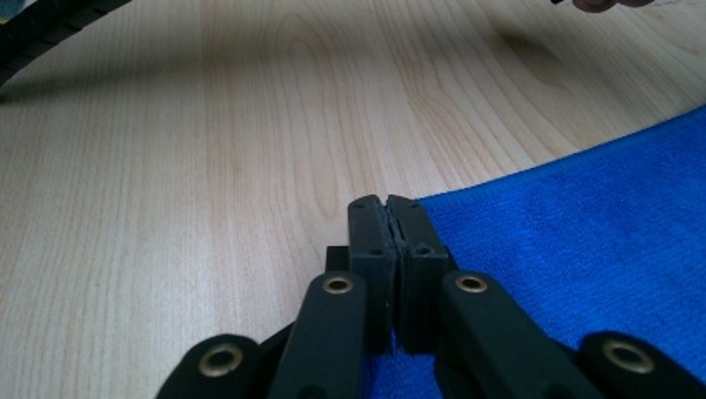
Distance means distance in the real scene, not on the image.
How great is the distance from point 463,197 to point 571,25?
155 mm

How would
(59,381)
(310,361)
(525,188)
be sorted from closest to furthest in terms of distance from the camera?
(310,361) → (59,381) → (525,188)

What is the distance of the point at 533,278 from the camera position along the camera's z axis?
112mm

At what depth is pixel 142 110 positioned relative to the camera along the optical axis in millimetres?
154

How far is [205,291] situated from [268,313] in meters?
0.022

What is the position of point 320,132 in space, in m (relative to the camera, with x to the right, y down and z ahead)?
(-0.014, -0.029, 0.155)

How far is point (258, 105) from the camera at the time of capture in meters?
0.160

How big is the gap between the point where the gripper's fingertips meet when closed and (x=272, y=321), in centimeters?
4.7

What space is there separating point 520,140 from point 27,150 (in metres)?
0.203

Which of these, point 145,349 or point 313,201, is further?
point 313,201

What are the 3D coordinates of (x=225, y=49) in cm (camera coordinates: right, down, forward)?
(-6.2, -7.4, 17.7)

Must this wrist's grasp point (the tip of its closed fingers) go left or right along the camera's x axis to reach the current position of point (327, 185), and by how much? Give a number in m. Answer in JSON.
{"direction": "left", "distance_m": 0.019}

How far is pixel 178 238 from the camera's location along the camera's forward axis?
12.6cm

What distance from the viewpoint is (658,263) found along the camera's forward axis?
120mm

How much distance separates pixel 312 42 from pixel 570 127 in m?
0.132

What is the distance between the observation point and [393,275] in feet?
0.255

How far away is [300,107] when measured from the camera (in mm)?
162

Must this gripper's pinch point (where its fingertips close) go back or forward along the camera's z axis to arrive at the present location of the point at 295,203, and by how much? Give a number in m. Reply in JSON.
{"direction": "forward", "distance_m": 0.025}

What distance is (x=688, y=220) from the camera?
0.135 metres

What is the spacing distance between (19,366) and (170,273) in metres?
0.045

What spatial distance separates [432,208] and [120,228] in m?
0.110

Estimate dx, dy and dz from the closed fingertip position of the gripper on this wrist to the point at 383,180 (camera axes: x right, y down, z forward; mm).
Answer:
(4, -14, 33)

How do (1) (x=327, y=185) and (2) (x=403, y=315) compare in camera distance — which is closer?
(2) (x=403, y=315)

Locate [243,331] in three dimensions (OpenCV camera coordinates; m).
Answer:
(-0.034, 0.041, 0.113)

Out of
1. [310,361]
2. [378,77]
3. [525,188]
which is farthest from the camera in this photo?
[378,77]

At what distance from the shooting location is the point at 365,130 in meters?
0.158

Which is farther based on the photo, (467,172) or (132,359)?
(467,172)
